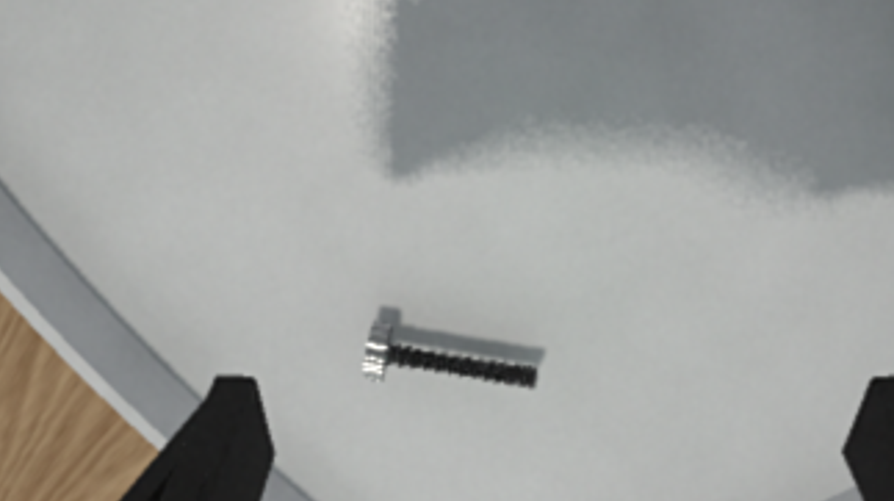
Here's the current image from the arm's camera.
> I need to line up with the bolt near x=438, y=361. How far sideways?
a) 2.4 centimeters to the left b) 2.4 centimeters to the right
a
> What is the depth gap between the gripper fingertips and the spot at pixel x=42, y=496, along the approach direction only?
a) 8.0 centimeters b) 4.8 centimeters
a
> How far must the end effector travel sideways and vertically to aim directly at the tray near x=482, y=84?
a) 1.3 centimeters to the left / 2.4 centimeters up b) 1.3 centimeters to the left / 2.4 centimeters down
a
